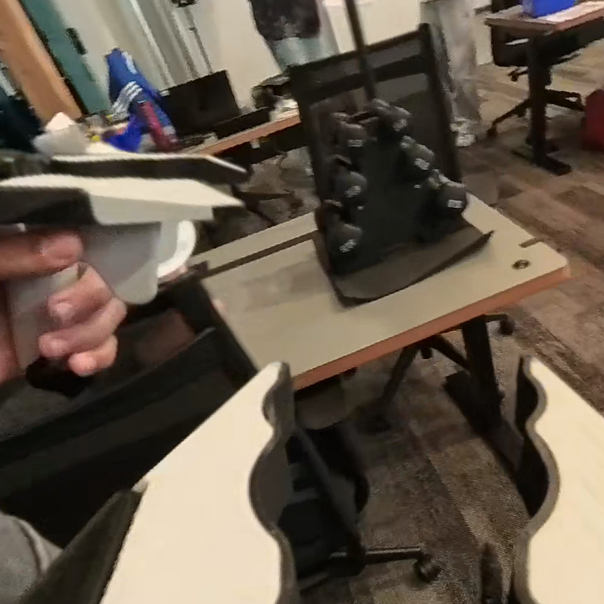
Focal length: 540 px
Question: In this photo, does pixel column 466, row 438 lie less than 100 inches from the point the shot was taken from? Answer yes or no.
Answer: Yes

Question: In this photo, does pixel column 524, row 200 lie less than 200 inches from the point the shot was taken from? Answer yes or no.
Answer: Yes

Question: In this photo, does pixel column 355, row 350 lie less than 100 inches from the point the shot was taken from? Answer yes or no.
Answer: Yes

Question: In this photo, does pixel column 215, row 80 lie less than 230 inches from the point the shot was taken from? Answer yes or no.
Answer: Yes

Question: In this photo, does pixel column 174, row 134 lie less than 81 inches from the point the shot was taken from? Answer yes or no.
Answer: No

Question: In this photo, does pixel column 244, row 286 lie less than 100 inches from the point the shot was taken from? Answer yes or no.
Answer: Yes

